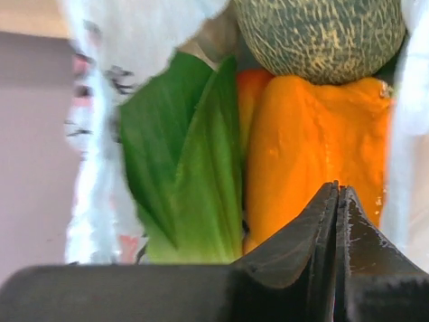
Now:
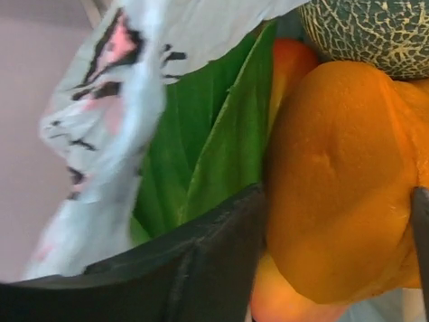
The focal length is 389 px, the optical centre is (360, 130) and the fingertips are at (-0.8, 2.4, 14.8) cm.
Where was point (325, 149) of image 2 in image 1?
[274, 144]
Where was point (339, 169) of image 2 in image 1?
[281, 156]
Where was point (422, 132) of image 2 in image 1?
[327, 118]
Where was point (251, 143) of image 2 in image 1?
[222, 146]
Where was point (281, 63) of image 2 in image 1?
[248, 88]
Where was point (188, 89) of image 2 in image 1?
[166, 109]
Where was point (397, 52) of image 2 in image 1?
[316, 62]
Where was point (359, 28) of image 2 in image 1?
[283, 50]
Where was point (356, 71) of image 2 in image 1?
[284, 82]
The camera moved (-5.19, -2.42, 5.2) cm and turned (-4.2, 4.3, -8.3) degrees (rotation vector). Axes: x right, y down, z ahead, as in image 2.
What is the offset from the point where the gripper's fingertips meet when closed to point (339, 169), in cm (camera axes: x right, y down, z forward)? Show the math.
In image 1: (281, 156)
Lens distortion: small
With the camera's turn undone = (281, 156) rotated by (4.2, -4.3, 8.3) degrees = (249, 114)
Shift in x = 249 - 339 = -90 px
Pixels from centre = 249 - 360 = -111 px
Depth = (focal length × move right - pixels from centre × move ahead) / shift = (389 × (-5.19) - (-111) × 5.2) / (-90) = (-2018.91 - (-577.2)) / (-90) = -1441.71 / (-90) = 16.0 cm
Right of the camera = (x - centre x) × depth / focal length = (339 - 360) × 16.0 / 389 = -0.9 cm
Down from the camera = (y - centre y) × depth / focal length = (169 - 130) × 16.0 / 389 = 1.6 cm
Offset = (right, down, depth) - fingertips = (-0.9, 1.6, 16.0) - (-0.8, 2.4, 14.8) = (-0.1, -0.8, 1.2) cm
Between the fingers? maybe
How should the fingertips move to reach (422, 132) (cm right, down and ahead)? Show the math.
In image 1: (327, 118)
Lens distortion: small
With the camera's turn undone = (327, 118) rotated by (4.2, -4.3, 8.3) degrees = (301, 82)
Shift in x = 301 - 422 = -121 px
Pixels from centre = 301 - 360 = -59 px
Depth = (focal length × move right - pixels from centre × move ahead) / shift = (389 × (-5.19) - (-59) × 5.2) / (-121) = (-2018.91 - (-306.8)) / (-121) = -1712.11 / (-121) = 14.1 cm
Right of the camera = (x - centre x) × depth / focal length = (422 - 360) × 14.1 / 389 = 2.2 cm
Down from the camera = (y - centre y) × depth / focal length = (132 - 130) × 14.1 / 389 = 0.1 cm
Offset = (right, down, depth) - fingertips = (2.2, 0.1, 14.1) - (-0.8, 2.4, 14.8) = (3.0, -2.3, -0.7) cm
Between the fingers? no
